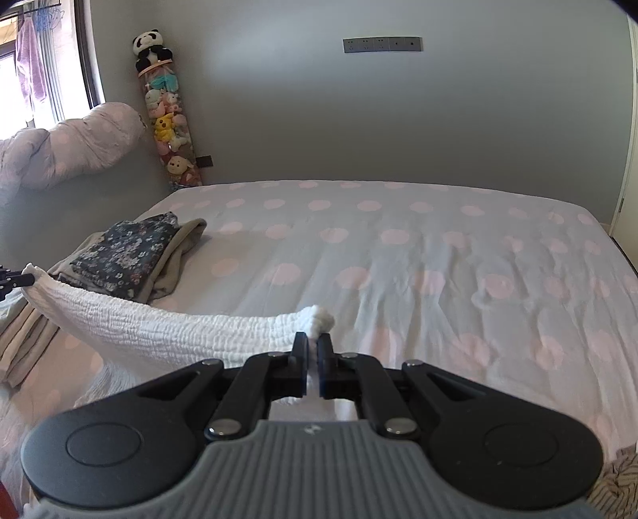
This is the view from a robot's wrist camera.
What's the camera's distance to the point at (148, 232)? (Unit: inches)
26.6 in

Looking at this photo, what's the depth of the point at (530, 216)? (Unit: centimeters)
71.6 cm

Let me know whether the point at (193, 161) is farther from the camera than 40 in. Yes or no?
Yes

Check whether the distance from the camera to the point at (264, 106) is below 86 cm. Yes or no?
No

